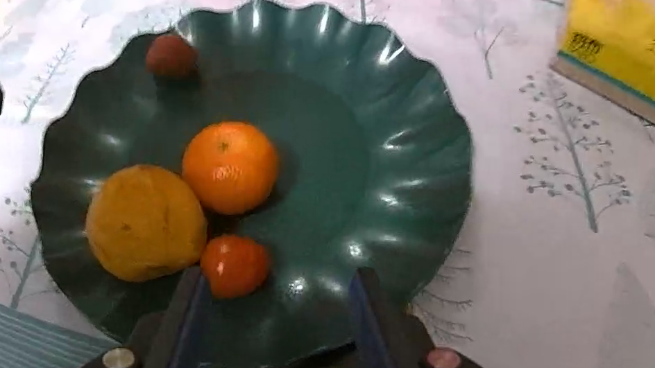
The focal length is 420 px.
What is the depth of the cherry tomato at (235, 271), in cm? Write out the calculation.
True size ~ 2.7 cm
Edge pixels: (235, 236), (235, 297)
Size in the image = 297 - 236 = 61 px
Depth = focal length * true size / size in the image = 420 * 2.7 / 61 = 18.6 cm
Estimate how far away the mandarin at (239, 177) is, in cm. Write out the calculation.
True size ~ 4.4 cm
Edge pixels: (204, 129), (259, 204)
Size in the image = sqrt((259 - 204)**2 + (204 - 129)**2) = 93 px
Depth = focal length * true size / size in the image = 420 * 4.4 / 93 = 19.9 cm
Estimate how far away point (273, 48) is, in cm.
28.1
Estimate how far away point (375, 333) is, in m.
0.088
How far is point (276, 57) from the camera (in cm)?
27.8
